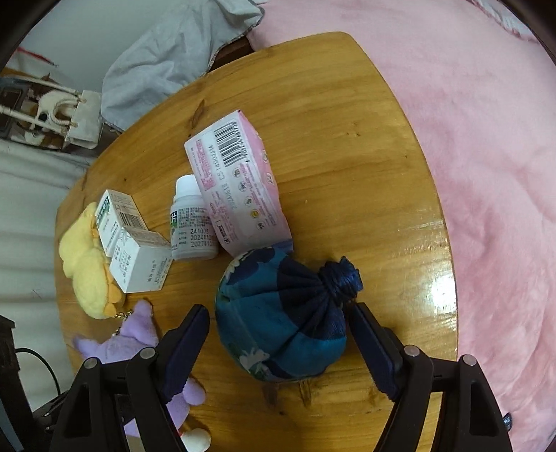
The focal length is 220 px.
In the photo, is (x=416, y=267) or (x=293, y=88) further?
(x=293, y=88)

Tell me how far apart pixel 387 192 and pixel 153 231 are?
17.9 cm

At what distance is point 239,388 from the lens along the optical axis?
127 mm

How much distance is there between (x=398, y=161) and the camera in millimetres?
119

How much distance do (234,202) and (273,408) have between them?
0.467ft

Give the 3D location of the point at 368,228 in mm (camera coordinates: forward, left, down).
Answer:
(119, -52, 1)

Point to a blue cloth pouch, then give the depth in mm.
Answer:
(280,317), 94 mm

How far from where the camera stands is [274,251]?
11.4cm

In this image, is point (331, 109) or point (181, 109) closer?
point (331, 109)

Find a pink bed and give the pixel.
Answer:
(473, 137)

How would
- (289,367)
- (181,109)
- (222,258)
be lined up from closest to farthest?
(289,367)
(222,258)
(181,109)

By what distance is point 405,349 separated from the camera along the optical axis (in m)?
0.069

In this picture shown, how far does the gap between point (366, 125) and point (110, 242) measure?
0.218 m

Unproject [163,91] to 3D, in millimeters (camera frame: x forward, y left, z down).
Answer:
(476, 318, -387)

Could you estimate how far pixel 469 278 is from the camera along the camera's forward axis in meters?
0.182

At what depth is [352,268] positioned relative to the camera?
99mm

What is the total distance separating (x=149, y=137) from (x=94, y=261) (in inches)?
5.71

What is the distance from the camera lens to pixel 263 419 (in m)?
0.117

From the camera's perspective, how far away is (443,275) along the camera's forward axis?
0.099 metres

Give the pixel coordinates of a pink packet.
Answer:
(238, 181)
